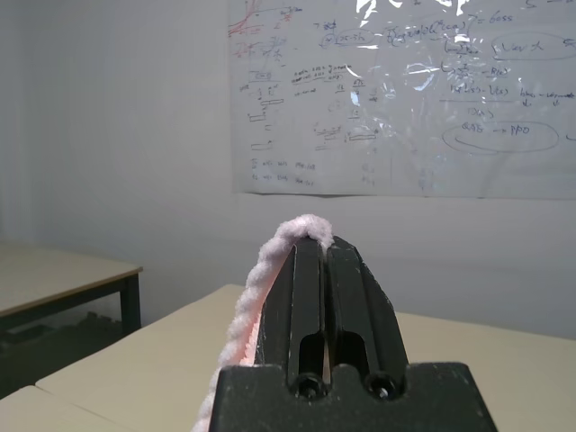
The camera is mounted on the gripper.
Prompt: Which one is closer up, the whiteboard at (405, 91) or pixel (139, 377)?
Response: pixel (139, 377)

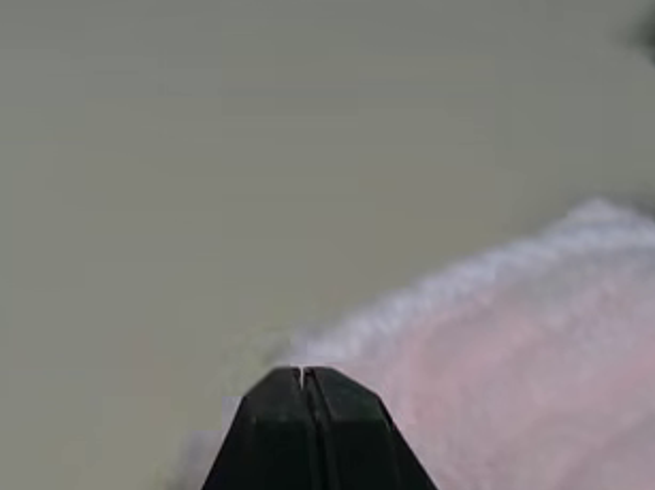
Prompt: Which one is closer up, the pink cloth at (649, 444) or pixel (235, 299)?
Response: the pink cloth at (649, 444)

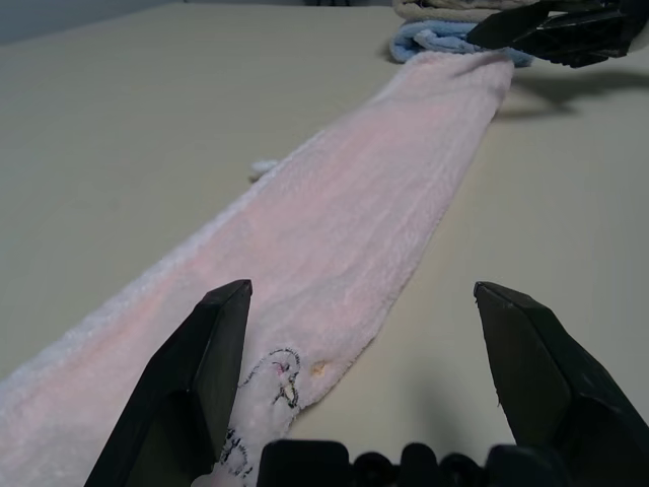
Prompt: Which one is closer up, pixel (364, 48) or pixel (640, 227)?
Response: pixel (640, 227)

